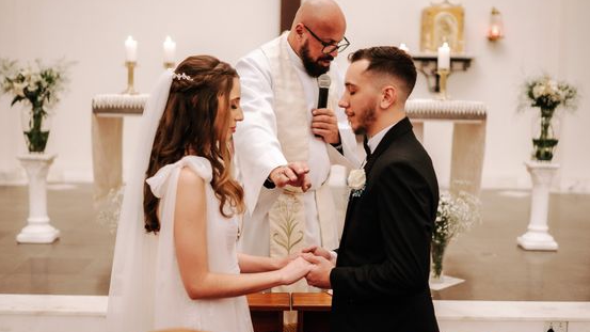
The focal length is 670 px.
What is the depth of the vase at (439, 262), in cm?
447.7
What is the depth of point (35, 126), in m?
5.539
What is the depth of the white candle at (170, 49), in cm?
527.0
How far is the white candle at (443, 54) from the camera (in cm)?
530.1
